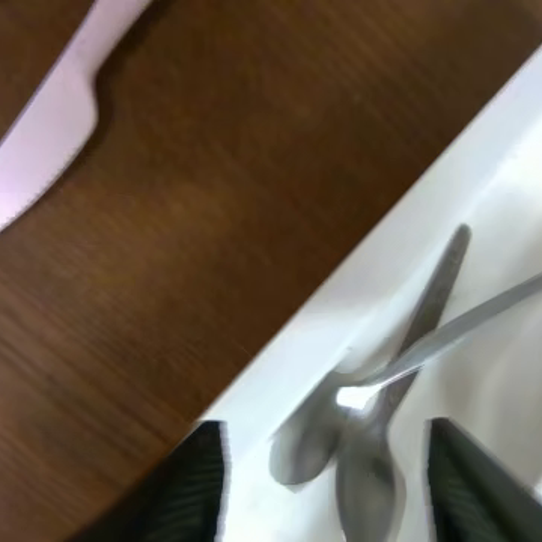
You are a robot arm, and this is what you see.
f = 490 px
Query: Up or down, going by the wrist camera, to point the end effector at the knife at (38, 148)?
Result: up
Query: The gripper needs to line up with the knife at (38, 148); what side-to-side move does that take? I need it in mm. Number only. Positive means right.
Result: -107
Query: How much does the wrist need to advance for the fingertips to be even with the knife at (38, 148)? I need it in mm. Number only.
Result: 109
